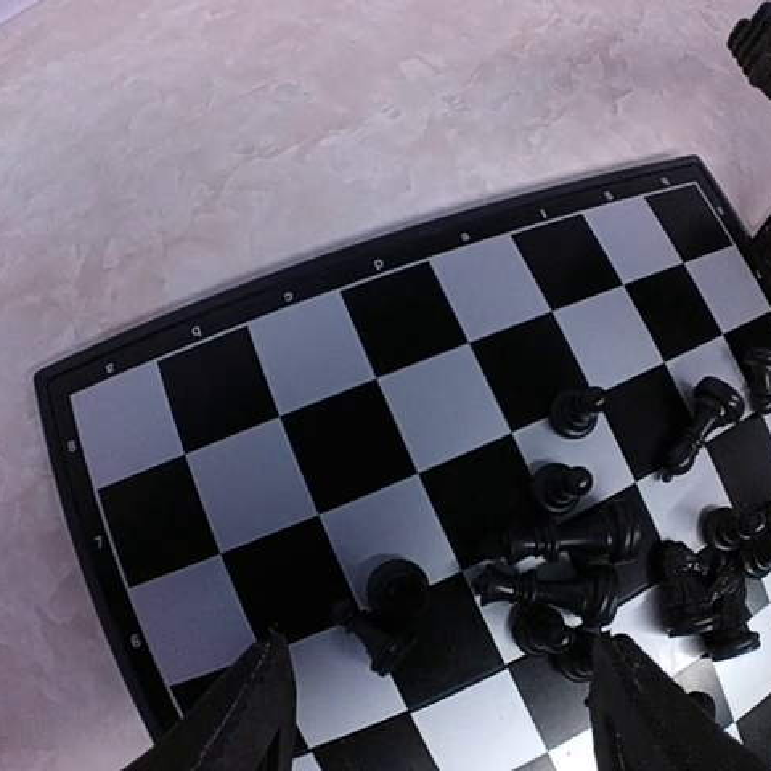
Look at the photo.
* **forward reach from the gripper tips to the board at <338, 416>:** 3 inches
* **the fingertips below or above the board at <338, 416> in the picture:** below
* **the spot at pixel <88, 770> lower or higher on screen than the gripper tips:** lower
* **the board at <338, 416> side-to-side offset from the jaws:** 1 inch left
